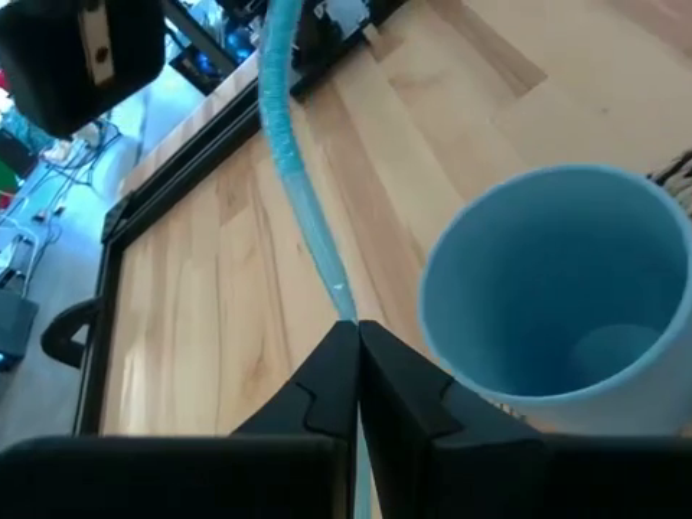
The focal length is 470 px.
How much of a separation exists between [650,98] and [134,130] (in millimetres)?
4098

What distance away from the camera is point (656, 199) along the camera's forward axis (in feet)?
0.447

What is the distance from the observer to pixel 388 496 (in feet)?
0.261

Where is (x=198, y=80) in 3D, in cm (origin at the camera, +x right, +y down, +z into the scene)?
(-76.9, -93.3, 238.3)

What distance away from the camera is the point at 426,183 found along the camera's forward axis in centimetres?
34.7

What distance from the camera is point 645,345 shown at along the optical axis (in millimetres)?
212

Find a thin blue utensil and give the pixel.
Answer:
(291, 160)

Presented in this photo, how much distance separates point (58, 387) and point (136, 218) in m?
2.463

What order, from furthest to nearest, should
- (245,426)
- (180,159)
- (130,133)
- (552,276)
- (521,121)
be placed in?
(130,133)
(180,159)
(521,121)
(552,276)
(245,426)

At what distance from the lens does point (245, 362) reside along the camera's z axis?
1.218 ft

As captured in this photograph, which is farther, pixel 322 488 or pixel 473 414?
pixel 473 414

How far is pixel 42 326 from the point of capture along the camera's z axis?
10.204ft

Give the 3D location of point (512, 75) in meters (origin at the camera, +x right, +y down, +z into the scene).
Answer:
(0.120, -0.133, 0.345)

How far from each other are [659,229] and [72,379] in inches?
113.31

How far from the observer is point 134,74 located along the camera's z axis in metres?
0.146

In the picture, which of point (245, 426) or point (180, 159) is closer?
point (245, 426)

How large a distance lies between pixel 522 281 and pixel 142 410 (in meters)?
0.377

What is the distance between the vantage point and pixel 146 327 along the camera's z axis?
1.614 ft
